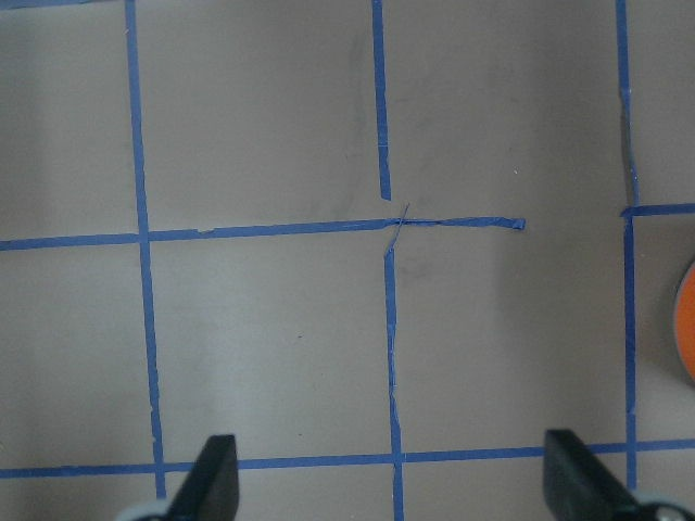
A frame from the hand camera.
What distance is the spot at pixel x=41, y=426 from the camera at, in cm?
about 51.9 cm
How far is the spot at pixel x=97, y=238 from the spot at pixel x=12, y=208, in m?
about 0.089 m
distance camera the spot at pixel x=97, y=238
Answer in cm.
about 50.1 cm
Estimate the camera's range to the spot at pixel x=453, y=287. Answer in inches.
about 19.8 in
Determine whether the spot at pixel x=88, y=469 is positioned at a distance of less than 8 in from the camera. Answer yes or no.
no
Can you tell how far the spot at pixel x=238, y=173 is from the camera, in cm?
about 49.5 cm
